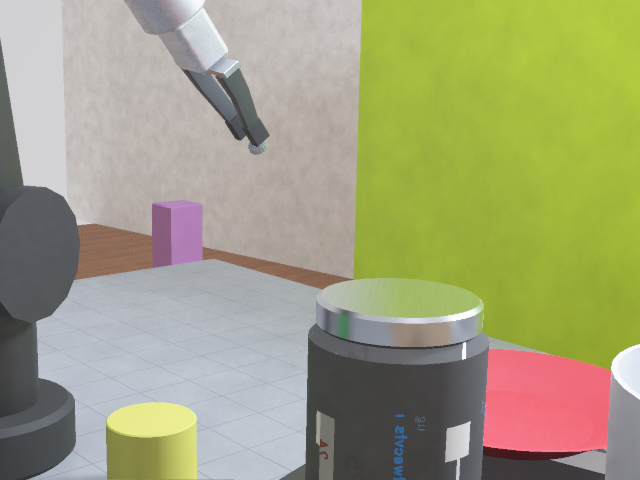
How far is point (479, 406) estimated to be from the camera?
42.8 cm

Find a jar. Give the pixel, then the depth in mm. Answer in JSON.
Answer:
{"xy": [396, 382], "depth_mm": 404}

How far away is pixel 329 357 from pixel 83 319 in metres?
0.512

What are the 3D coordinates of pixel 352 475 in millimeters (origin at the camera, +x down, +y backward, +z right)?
(110, -418, 15)

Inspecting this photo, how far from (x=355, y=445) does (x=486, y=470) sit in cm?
17.7

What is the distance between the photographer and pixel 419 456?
1.348ft

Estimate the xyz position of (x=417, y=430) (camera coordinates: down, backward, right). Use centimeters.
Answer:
(8.6, -40.8, 4.4)

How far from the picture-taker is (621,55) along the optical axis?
1.003 m

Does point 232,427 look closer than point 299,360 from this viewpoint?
Yes

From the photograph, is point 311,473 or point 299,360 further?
point 299,360

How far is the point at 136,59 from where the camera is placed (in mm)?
4804

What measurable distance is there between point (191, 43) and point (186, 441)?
1.327 ft

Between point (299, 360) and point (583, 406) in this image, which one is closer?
point (583, 406)

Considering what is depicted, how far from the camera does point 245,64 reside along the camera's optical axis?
4.276 metres

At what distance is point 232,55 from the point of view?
4.326 metres

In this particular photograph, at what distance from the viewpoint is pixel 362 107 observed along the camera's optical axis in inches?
51.47

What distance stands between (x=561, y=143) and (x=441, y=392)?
727 mm

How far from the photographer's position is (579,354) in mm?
1086
